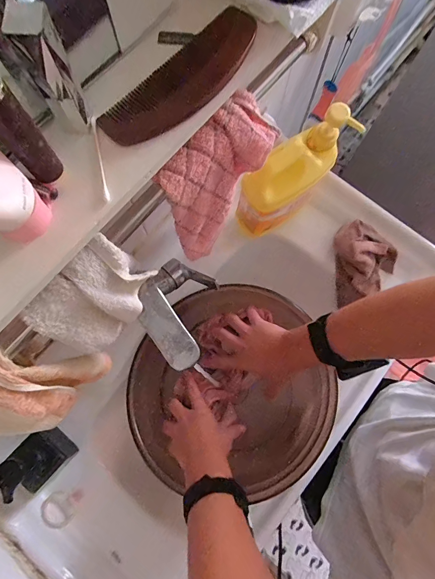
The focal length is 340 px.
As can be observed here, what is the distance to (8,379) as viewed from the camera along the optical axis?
29.7 cm

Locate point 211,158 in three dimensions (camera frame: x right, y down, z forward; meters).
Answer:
(-0.006, -0.133, 0.349)

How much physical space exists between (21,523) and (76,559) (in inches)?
3.88

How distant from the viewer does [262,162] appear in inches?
14.77

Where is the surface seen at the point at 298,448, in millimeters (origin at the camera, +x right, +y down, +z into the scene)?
(139, 272, 589)

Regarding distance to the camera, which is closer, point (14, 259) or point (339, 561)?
point (14, 259)

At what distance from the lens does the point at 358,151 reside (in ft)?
3.659

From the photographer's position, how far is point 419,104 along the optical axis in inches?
34.71

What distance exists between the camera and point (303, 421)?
597 mm

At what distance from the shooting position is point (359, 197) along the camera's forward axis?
24.99 inches

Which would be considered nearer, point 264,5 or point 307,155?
point 264,5

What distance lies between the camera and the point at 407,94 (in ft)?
2.892

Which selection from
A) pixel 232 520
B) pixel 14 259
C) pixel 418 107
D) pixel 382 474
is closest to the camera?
pixel 14 259

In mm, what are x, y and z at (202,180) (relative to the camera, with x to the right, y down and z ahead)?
(-16, -115, 360)

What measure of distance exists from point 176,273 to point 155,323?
15.2 centimetres

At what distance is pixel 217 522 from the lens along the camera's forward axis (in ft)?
1.141

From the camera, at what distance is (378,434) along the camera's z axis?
506mm

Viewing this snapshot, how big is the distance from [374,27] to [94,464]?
33.21 inches

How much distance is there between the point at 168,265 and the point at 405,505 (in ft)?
1.411

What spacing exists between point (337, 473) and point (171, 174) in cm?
53.0

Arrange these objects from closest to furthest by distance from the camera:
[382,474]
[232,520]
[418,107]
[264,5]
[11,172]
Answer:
1. [11,172]
2. [264,5]
3. [232,520]
4. [382,474]
5. [418,107]

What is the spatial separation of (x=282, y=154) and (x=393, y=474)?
0.427 m

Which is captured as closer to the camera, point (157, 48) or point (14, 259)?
point (14, 259)
